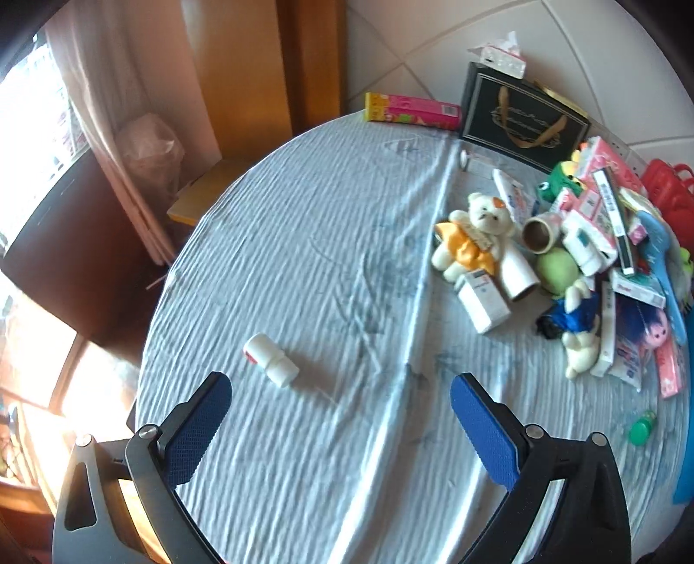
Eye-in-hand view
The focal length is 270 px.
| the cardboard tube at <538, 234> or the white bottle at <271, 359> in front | white bottle |
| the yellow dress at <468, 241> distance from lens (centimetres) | 26 |
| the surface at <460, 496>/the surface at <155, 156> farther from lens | surface at <155, 156> |
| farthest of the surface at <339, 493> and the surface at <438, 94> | surface at <438, 94> |
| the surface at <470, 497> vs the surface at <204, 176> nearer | surface at <470, 497> |
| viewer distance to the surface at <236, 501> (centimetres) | 18 |
